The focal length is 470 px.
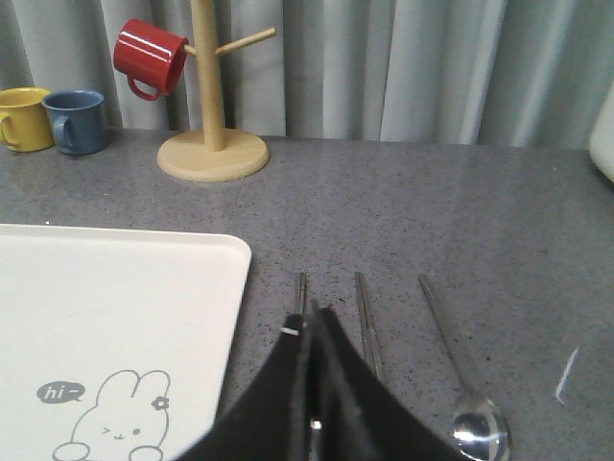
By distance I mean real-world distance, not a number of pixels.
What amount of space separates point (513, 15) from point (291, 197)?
381 millimetres

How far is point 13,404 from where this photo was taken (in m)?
0.323

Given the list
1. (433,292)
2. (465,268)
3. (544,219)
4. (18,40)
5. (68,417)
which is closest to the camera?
(68,417)

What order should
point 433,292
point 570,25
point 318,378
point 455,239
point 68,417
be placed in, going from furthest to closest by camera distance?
1. point 570,25
2. point 455,239
3. point 433,292
4. point 68,417
5. point 318,378

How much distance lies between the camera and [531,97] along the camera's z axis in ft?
2.205

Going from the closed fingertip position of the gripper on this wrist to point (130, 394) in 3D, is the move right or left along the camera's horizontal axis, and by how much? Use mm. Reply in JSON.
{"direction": "left", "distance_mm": 124}

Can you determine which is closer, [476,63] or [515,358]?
[515,358]

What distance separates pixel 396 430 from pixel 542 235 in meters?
0.509

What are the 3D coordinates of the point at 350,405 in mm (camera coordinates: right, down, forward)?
(7, 29, 74)

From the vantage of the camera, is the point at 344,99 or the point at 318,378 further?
the point at 344,99

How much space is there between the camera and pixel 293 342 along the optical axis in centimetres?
9.6

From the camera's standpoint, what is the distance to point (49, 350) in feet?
1.193

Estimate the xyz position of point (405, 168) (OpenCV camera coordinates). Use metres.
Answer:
(0.137, -0.069, 0.641)

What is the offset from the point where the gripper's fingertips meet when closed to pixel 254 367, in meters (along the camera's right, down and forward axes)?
(-0.040, 0.079, 0.240)

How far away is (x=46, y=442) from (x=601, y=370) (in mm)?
396

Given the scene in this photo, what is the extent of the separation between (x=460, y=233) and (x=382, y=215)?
0.285 feet

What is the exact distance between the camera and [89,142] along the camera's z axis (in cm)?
63.9

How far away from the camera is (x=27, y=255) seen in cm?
45.7

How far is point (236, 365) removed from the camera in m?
0.358

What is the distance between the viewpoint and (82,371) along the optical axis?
34.8cm

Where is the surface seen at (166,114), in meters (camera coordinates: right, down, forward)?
(-0.212, -0.161, 0.731)

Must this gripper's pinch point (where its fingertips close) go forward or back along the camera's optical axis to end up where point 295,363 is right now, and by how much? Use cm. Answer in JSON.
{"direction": "back", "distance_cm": 2.9}

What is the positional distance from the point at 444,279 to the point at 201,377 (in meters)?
0.238

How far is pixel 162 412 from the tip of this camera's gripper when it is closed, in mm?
248

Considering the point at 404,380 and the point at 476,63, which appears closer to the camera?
the point at 404,380

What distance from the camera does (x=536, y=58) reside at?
2.125 ft

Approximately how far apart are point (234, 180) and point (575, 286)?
0.391m
